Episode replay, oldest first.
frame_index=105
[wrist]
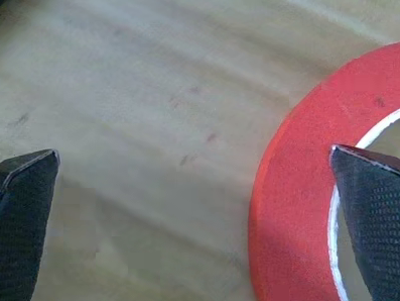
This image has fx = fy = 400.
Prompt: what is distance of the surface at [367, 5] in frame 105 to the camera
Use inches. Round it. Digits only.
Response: 5

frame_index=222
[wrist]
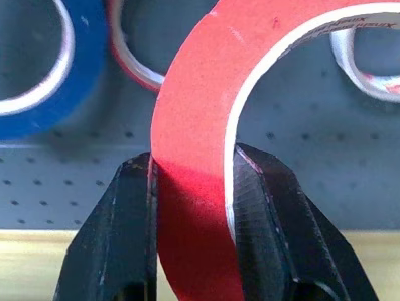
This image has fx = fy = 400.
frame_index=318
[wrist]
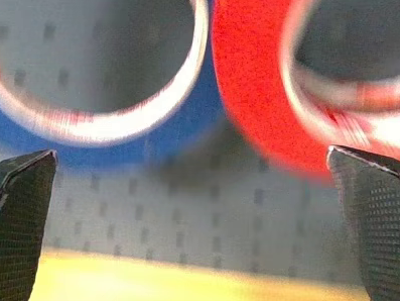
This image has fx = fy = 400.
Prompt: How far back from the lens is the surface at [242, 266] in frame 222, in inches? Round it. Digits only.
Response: 3

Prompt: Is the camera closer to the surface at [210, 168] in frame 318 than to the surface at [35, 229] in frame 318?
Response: No.

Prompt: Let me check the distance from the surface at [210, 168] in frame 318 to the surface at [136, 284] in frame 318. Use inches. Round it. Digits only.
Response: 4

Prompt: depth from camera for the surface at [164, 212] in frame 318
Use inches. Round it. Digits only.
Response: 11

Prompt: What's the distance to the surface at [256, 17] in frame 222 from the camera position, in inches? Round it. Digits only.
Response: 4

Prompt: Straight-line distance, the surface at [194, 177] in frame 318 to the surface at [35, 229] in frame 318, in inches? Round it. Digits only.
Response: 6

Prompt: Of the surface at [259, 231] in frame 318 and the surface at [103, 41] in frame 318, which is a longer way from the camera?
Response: surface at [259, 231] in frame 318

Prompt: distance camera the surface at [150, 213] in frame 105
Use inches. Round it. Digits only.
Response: 4

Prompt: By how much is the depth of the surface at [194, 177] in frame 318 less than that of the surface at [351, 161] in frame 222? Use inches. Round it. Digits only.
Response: 4

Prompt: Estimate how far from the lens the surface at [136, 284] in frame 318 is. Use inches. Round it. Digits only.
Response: 11

